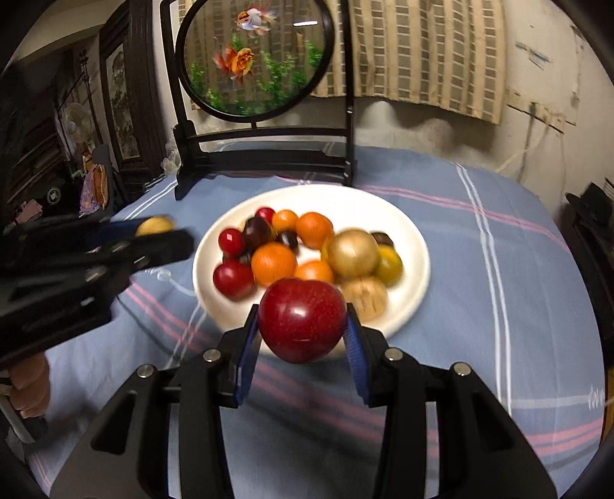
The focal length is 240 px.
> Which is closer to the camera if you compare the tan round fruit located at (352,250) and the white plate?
Closer: the tan round fruit
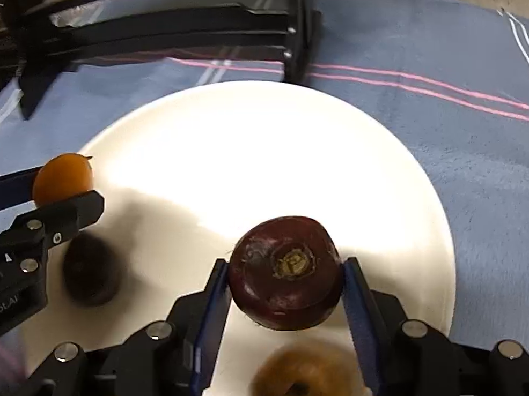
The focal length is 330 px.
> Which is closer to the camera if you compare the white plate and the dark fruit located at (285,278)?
Closer: the dark fruit
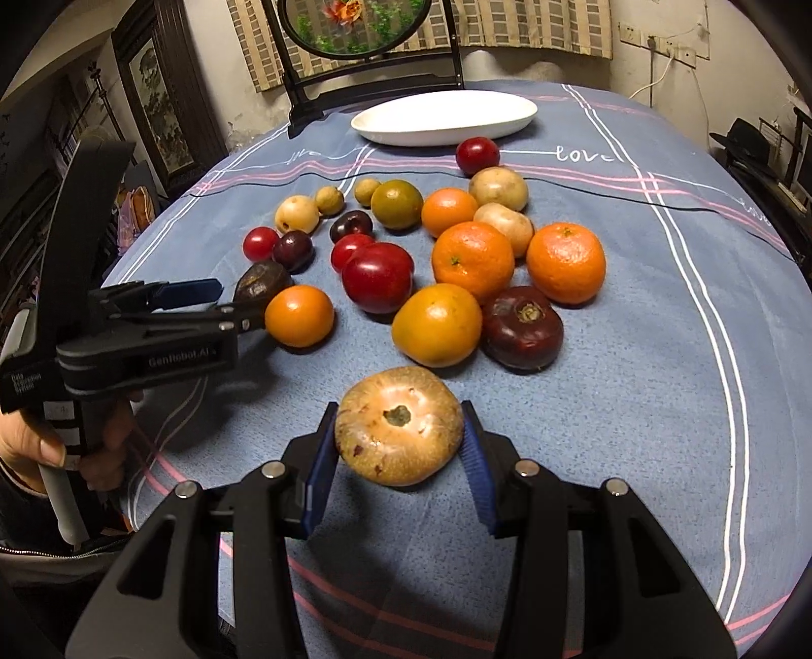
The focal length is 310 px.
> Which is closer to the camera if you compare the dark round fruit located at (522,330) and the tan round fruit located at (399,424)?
Closer: the tan round fruit
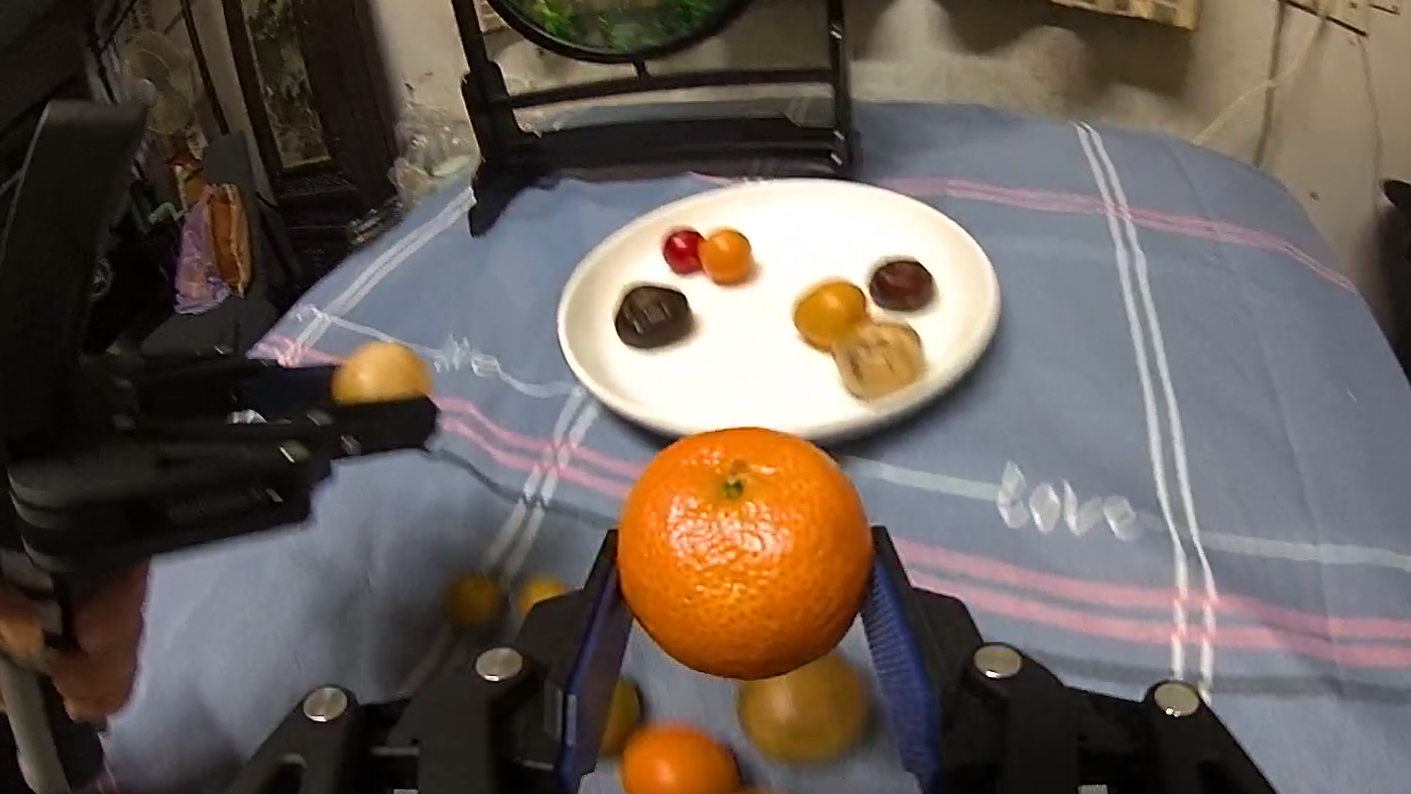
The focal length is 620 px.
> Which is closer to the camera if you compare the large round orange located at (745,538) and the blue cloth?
Closer: the large round orange
